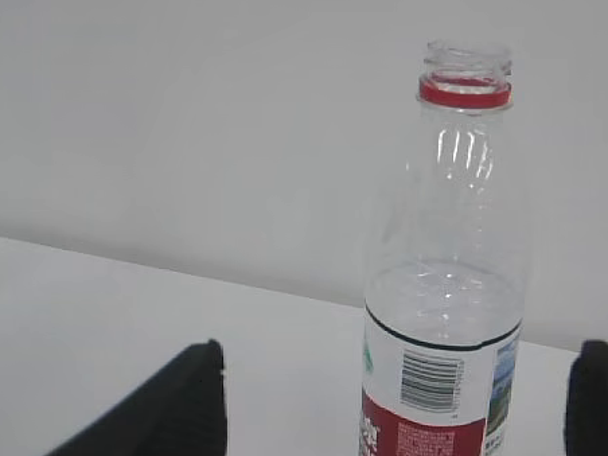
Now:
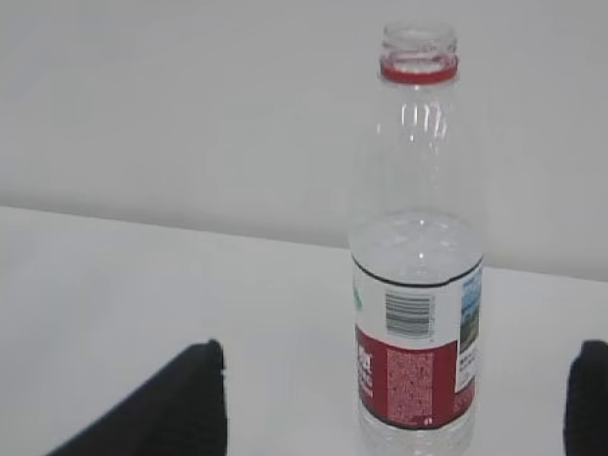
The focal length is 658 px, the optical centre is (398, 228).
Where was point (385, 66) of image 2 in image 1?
[425, 85]
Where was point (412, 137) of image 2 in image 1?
[449, 175]
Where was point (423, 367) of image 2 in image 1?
[441, 449]
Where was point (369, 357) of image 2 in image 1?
[376, 430]
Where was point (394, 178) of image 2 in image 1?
[425, 217]
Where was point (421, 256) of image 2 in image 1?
[448, 315]
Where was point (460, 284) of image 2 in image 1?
[495, 349]
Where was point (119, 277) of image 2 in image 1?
[104, 320]
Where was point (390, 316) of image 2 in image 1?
[407, 382]
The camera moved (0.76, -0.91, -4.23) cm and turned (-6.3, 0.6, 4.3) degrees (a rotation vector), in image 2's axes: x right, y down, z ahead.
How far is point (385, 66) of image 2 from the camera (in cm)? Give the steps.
Same point in image 1: (425, 85)
Lens distortion: small
Without the rotation = (425, 85) rotated by (6.3, -0.6, -4.3) degrees = (405, 6)
Shift in y = 6 − 66 = -60 px
Pixels from centre = 6 − 228 = -222 px
Depth = (focal length × move down − pixels from centre × move ahead) / shift = (658 × (-0.91) − (-222) × (-4.23)) / (-60) = (-598.78 − 939.06) / (-60) = -1537.84 / (-60) = 25.6 cm
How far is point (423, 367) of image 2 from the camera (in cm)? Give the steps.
Same point in image 1: (441, 449)
Lens distortion: small
Without the rotation = (441, 449) rotated by (6.3, -0.6, -4.3) degrees = (446, 368)
Shift in x = 446 − 423 = 23 px
Pixels from centre = 446 − 398 = 48 px
Depth = (focal length × move right − pixels from centre × move ahead) / shift = (658 × 0.76 − 48 × (-4.23)) / 23 = (500.08 − (-203.04)) / 23 = 703.12 / 23 = 30.6 cm
